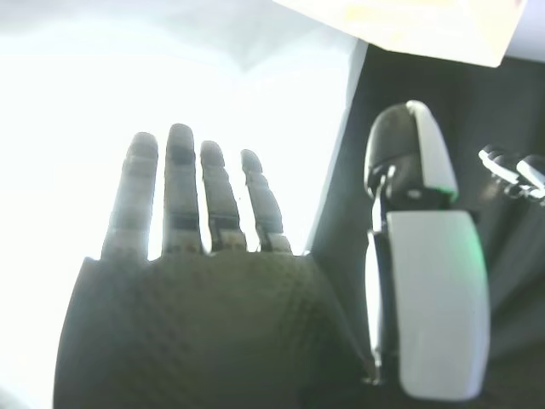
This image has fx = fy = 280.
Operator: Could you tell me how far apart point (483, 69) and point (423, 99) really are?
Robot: 159 millimetres.
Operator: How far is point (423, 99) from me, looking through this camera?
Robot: 799 millimetres.
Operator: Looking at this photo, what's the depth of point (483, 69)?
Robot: 737 millimetres.
